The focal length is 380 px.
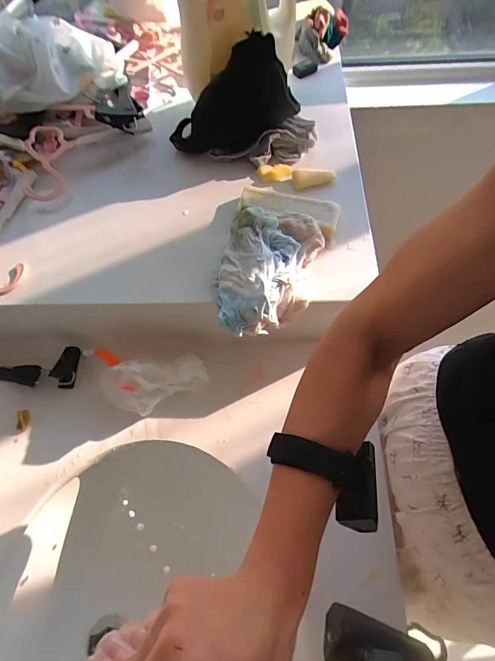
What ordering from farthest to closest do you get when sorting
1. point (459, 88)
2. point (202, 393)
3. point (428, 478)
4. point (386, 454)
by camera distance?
point (459, 88) → point (202, 393) → point (386, 454) → point (428, 478)

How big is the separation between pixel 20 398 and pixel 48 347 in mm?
78

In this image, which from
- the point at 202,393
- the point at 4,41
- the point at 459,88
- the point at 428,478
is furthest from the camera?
the point at 459,88

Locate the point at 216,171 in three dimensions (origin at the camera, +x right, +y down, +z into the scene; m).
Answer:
(-0.046, -0.236, 0.559)

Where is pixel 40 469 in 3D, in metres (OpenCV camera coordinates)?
(-0.254, 0.170, 0.461)

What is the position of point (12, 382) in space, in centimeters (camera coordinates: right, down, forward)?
(-30.9, 6.8, 49.4)

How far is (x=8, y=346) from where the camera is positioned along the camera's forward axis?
1.770ft

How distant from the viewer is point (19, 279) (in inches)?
18.47

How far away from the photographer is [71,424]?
487 millimetres

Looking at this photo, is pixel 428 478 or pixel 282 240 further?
pixel 282 240

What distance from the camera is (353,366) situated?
0.974 ft

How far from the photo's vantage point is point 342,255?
467 millimetres

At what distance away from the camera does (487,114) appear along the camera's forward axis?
94.2cm

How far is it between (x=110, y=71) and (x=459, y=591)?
813 millimetres

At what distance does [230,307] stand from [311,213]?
0.164 metres

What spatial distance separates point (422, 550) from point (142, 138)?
2.148 feet

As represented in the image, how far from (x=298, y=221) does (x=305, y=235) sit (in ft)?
0.064

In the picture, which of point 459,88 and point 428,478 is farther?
point 459,88

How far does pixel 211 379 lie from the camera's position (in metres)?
0.494

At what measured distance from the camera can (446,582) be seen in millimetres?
363

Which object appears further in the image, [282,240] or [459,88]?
[459,88]

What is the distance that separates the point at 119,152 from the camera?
588 millimetres

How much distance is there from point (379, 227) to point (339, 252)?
0.766 meters
